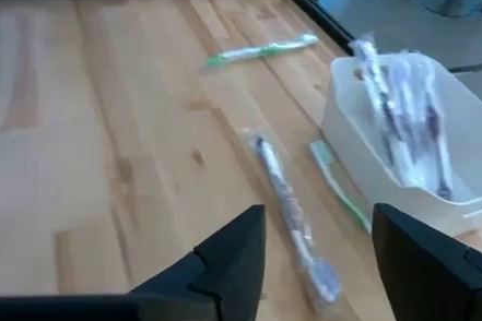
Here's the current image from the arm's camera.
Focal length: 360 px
- If your eyes travel up the frame, which of the single green toothbrush @ column 263, row 49 or the dark-tipped toothbrush @ column 290, row 214 is the final one they meet?
- the single green toothbrush
- Would shifting the gripper slightly rightward, as seen by the camera, bring it nearer to the single green toothbrush @ column 263, row 49?
- no
